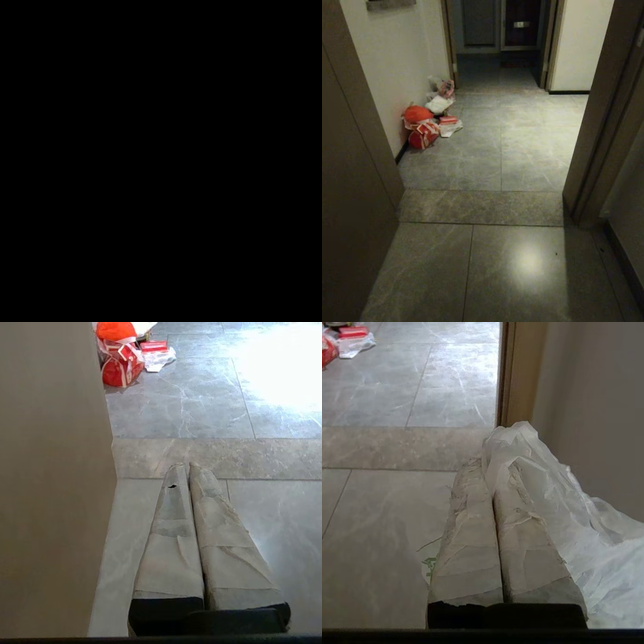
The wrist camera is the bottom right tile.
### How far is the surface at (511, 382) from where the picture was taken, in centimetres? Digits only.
77.0

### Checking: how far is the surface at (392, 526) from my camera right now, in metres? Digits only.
0.872

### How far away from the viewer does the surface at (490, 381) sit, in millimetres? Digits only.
1446

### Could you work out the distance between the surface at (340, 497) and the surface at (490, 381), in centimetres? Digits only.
90.9

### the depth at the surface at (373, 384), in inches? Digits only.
55.8

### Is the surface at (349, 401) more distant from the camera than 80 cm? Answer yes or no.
Yes.

